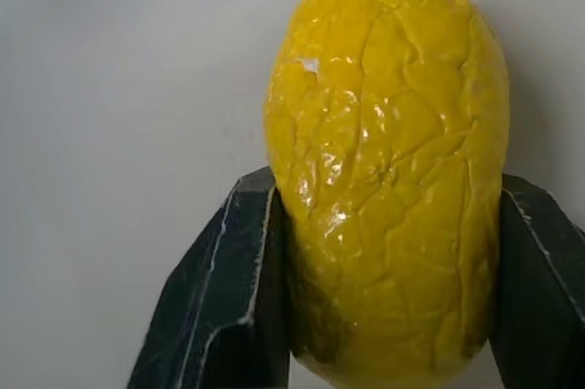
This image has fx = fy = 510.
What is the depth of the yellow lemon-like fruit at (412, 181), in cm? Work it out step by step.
Physical size ≈ 3.3 cm
Edges: (276, 181), (500, 181)
Size in pixels = 500 − 276 = 224 px
Distance = focal length × physical size / size in pixels = 510 × 3.3 / 224 = 7.5 cm
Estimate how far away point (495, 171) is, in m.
0.07
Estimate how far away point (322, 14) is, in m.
0.08
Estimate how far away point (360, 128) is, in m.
0.07
